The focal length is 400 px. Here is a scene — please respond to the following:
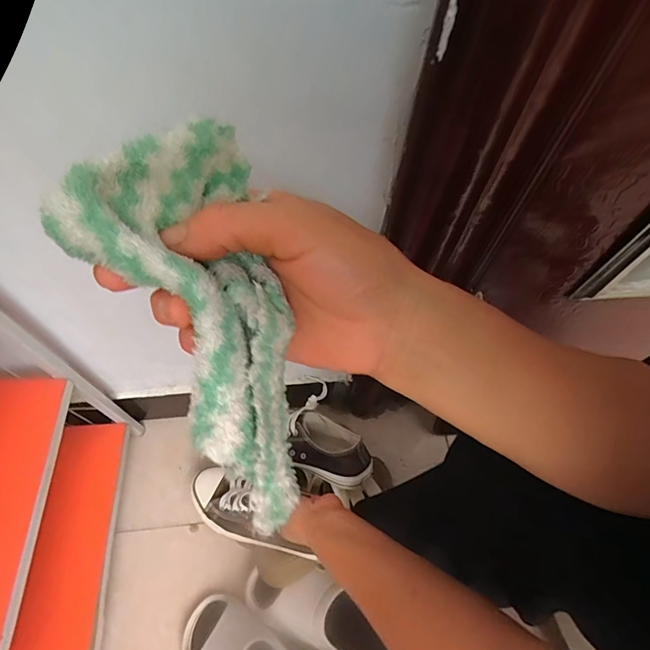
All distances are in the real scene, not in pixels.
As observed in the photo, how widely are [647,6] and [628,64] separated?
0.046 m

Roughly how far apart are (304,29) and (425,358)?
0.221 meters

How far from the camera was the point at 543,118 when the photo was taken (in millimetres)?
274

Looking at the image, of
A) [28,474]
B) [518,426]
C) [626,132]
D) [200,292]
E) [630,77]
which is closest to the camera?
[200,292]

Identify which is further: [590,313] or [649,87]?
[590,313]

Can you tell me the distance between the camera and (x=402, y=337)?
0.166 m

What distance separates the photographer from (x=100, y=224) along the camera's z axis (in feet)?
0.408

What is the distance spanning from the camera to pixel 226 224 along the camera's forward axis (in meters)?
0.144

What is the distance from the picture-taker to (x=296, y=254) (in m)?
0.146

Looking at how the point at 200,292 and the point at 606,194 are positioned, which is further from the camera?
the point at 606,194

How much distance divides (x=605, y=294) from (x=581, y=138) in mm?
259

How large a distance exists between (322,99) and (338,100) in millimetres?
16

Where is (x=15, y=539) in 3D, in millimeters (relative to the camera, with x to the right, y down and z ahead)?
(-347, 240, 443)

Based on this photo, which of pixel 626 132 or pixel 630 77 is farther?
pixel 626 132

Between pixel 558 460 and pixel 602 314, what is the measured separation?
1.988 feet

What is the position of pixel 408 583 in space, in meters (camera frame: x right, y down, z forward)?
(0.065, 0.200, 0.307)

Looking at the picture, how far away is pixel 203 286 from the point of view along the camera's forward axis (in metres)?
0.133

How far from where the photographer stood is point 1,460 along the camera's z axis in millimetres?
464

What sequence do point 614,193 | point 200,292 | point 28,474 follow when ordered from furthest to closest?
point 28,474 > point 614,193 > point 200,292

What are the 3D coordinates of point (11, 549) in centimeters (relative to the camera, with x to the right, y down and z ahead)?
(-34.6, 24.8, 43.7)

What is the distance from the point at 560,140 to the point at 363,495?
1.680ft

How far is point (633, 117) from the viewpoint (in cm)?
29.6

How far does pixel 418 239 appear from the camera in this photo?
0.454 m
